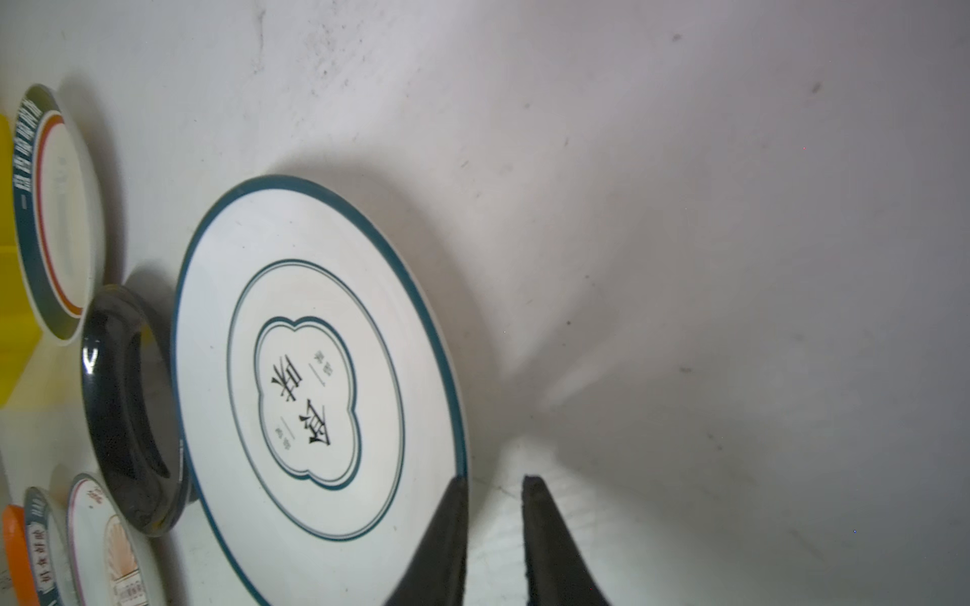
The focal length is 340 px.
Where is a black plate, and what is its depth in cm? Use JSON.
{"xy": [126, 377], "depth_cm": 24.3}
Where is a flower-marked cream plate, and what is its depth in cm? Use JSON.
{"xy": [318, 390], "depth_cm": 14.1}
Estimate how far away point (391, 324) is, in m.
0.117
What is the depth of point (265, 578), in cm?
16.9
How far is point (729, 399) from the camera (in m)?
0.083
